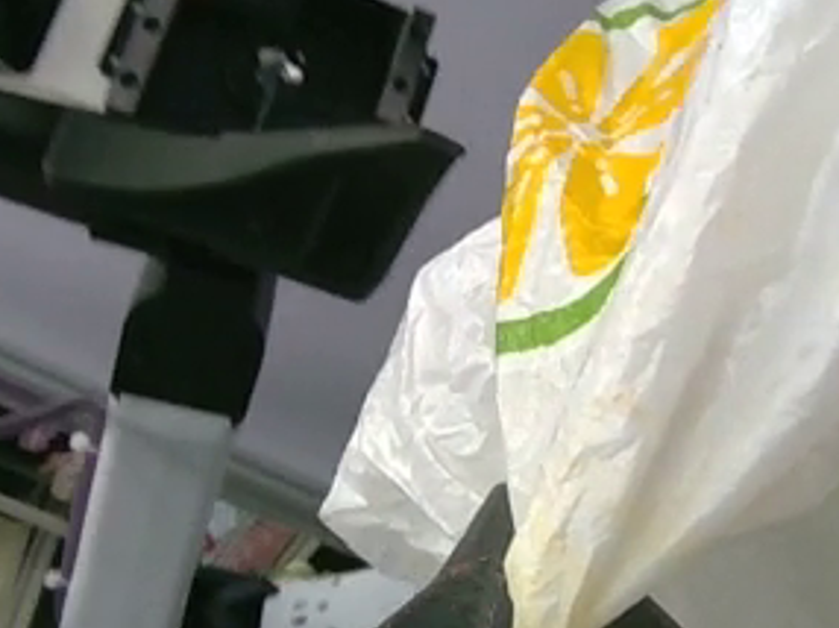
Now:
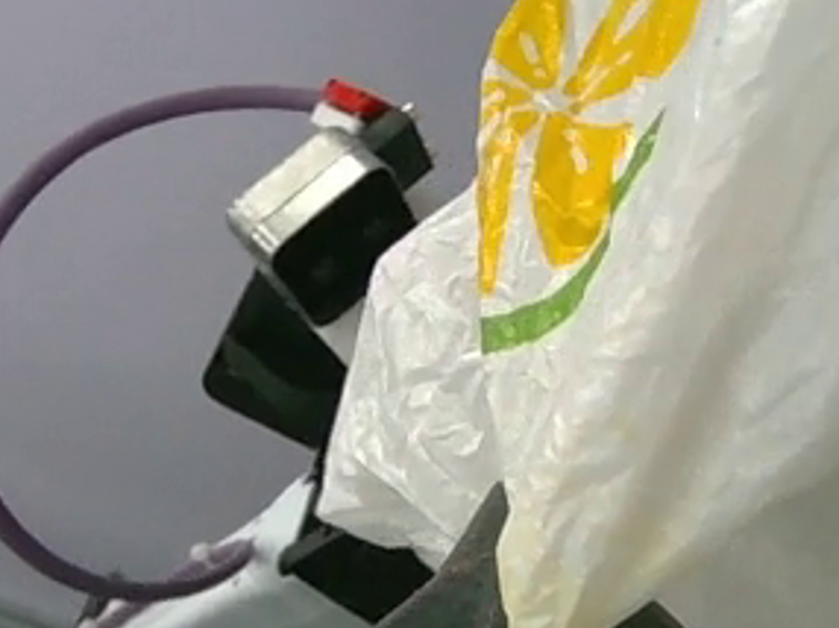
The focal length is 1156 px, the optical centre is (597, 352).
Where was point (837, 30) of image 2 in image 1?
moved
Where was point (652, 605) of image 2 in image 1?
on the gripper
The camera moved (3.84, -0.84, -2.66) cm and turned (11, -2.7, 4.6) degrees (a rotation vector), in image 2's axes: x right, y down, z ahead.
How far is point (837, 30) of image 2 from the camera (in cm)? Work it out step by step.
In image 1: it moved, so can't triangulate
Depth ≈ 10.3 cm
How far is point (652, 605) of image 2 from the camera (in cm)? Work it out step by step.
In image 1: it moves with the camera, so can't triangulate
Depth ≈ 9.9 cm
